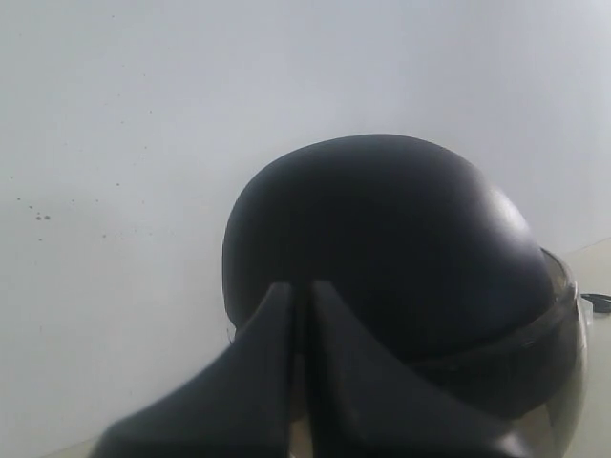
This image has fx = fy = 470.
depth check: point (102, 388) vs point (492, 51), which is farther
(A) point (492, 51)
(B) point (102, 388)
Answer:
(A)
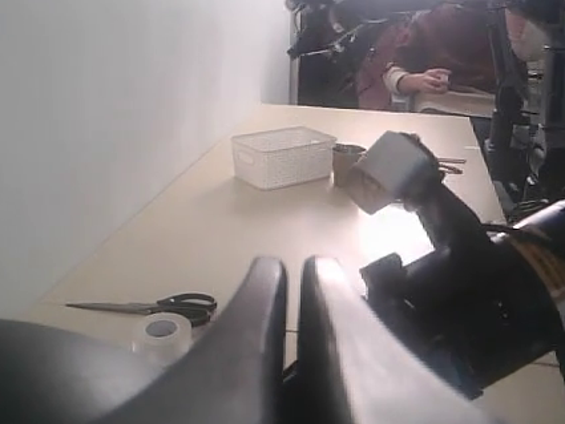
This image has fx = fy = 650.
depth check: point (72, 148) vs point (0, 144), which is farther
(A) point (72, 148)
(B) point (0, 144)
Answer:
(A)
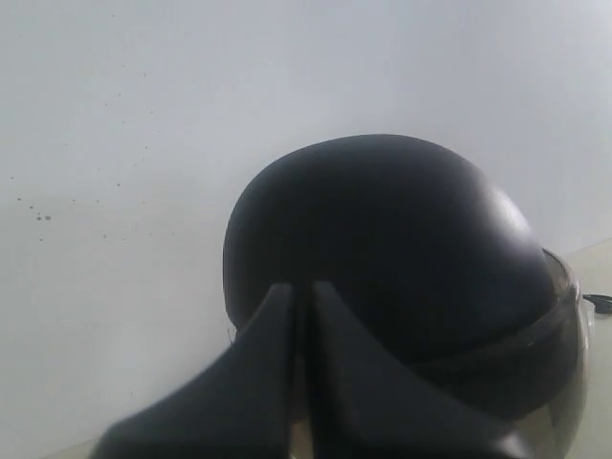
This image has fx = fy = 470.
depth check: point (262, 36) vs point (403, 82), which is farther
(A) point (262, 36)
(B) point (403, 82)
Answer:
(B)
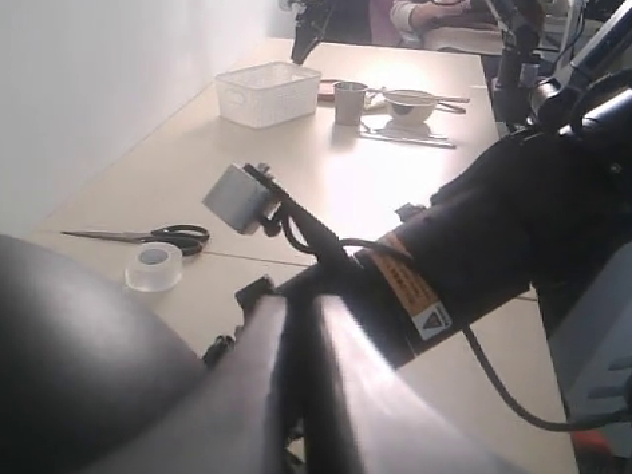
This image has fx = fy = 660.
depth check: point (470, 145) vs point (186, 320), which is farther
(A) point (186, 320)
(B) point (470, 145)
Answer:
(B)
